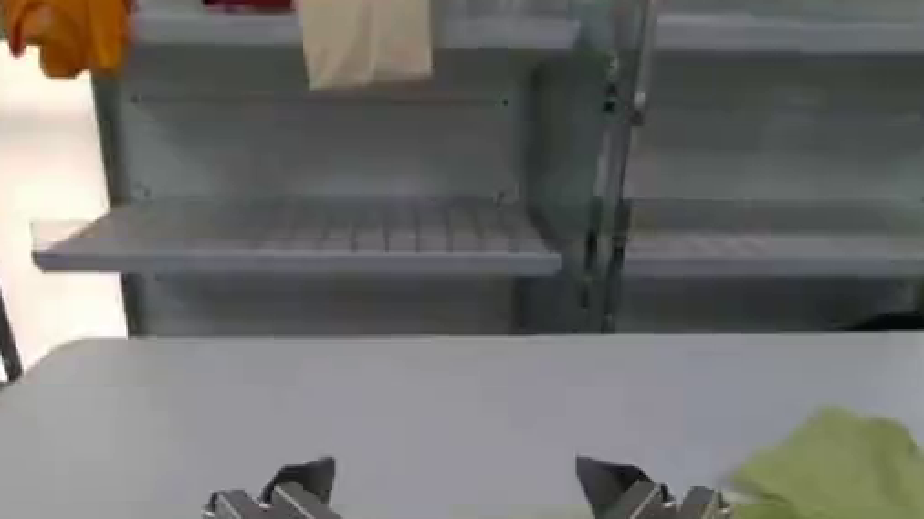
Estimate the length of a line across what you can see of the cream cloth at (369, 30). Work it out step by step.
Physical size ≈ 18.7 cm
Edges: (303, 33), (429, 29)
Size in the image = sqrt((429 - 303)^2 + (33 - 29)^2) = 126 px
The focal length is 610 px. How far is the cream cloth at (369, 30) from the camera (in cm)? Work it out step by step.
Depth = focal length * physical size / size in the image = 610 * 18.7 / 126 = 90.5 cm
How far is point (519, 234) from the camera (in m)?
1.138
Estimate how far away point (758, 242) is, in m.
1.130
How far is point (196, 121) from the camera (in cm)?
128.1
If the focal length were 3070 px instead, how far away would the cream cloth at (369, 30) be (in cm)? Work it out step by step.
Depth = focal length * physical size / size in the image = 3070 * 18.7 / 126 = 455.6 cm
